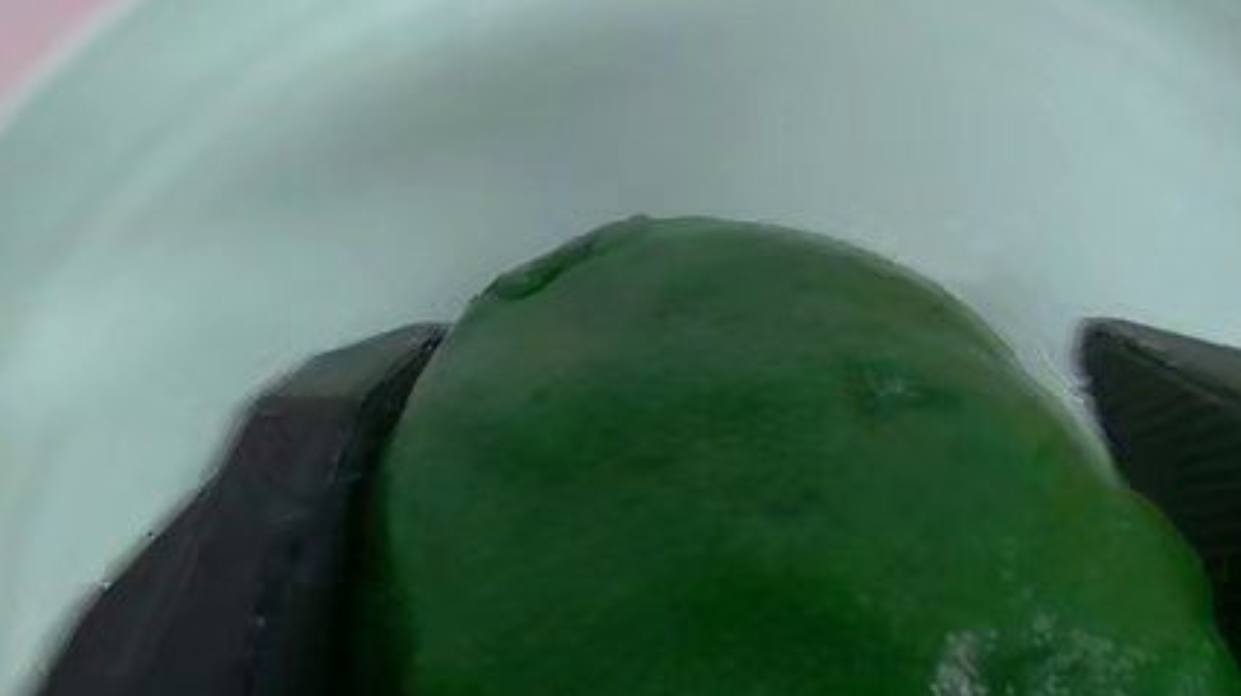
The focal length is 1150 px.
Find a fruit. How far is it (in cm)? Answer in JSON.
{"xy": [776, 642], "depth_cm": 5.8}
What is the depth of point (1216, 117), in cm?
14.0
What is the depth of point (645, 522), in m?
0.063
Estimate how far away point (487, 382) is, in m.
0.076
